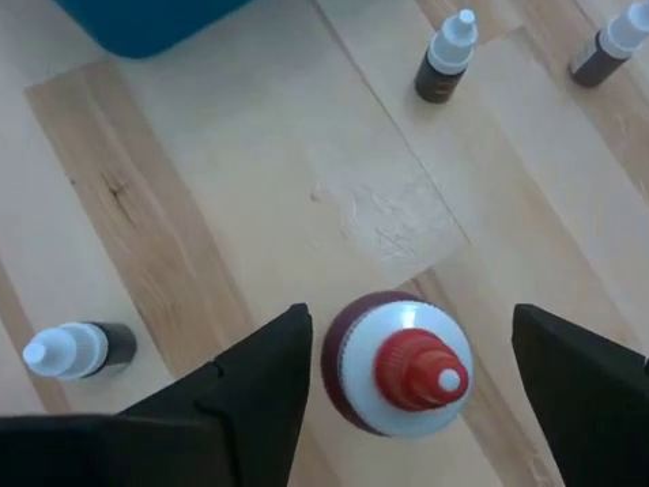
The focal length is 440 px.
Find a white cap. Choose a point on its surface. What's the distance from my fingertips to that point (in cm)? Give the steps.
Where the fingertips would meet: pixel (414, 320), depth ≈ 10.9 cm
White cap: pixel (65, 351), depth ≈ 13.0 cm
Ahead = object depth − fingertip depth = 13.0 − 10.9 = 2.1 cm
Right of the fingertips ≈ -10.1 cm
Down from the fingertips ≈ 1.3 cm
Total distance = √(ahead² + right² + down²) = √(2.1² + (-10.1)² + 1.3²) = 10.4 cm
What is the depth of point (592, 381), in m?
0.074
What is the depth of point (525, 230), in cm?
20.1
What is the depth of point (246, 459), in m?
0.065
